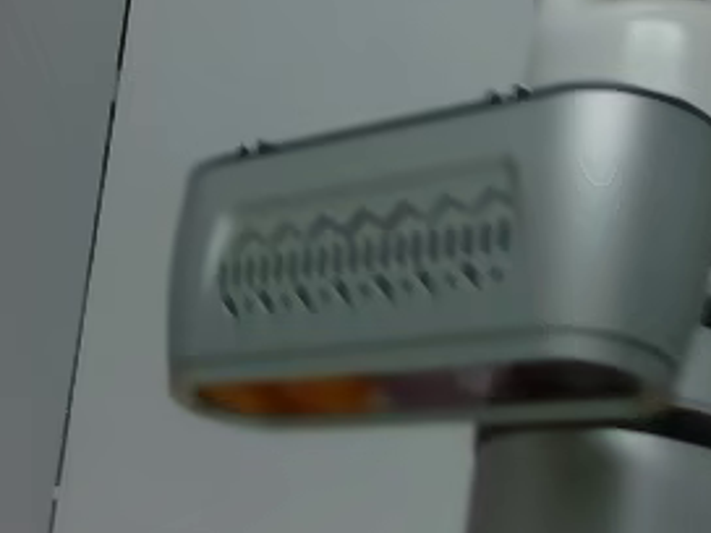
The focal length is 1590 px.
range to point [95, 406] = 94 cm
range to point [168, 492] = 92 cm
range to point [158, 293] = 94 cm
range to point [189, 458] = 93 cm
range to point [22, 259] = 88 cm
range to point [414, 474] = 89 cm
